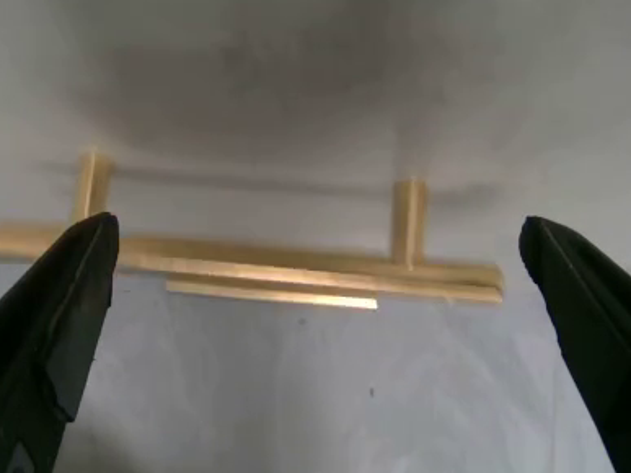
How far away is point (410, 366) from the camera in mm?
561

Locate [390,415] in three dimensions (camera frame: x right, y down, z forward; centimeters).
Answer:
(7.6, 18.5, 55.1)

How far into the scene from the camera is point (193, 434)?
0.544 meters

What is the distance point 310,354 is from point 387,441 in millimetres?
117

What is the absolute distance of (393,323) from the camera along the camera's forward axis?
1.863 feet

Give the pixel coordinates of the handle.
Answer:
(255, 261)

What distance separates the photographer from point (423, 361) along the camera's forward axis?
562 millimetres

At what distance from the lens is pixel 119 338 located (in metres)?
0.558

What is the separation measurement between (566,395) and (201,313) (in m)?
0.390

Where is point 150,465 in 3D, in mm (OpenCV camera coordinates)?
(-173, 239, 538)

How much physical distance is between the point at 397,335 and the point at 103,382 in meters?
0.316

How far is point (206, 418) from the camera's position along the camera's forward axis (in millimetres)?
547

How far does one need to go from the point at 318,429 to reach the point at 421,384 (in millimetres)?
117

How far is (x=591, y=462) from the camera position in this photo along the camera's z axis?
547 mm

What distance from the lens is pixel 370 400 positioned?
553mm
